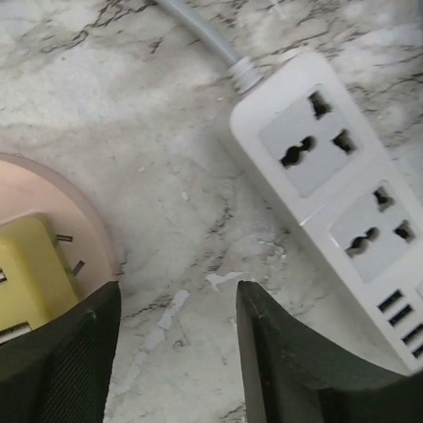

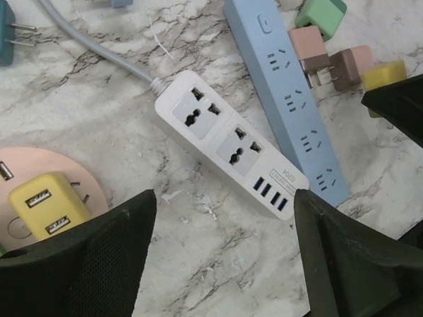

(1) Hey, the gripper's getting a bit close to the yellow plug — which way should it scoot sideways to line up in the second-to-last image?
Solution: Left
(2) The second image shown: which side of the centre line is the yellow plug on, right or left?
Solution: Left
